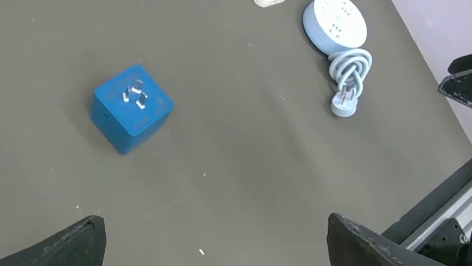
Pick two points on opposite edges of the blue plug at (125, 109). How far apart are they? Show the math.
Physical size ≈ 7.6 cm
Edge pixels: (101, 130), (156, 84)
Apparent size = sqrt((156 - 101)^2 + (130 - 84)^2) = 72 px
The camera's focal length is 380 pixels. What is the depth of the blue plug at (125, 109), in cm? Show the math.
Depth = focal length * physical size / apparent size = 380 * 7.6 / 72 = 40.1 cm
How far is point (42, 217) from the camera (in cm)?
37.5
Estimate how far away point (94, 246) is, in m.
0.137
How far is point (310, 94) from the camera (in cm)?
56.0
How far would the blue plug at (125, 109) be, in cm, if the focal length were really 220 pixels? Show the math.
Depth = focal length * physical size / apparent size = 220 * 7.6 / 72 = 23.2 cm
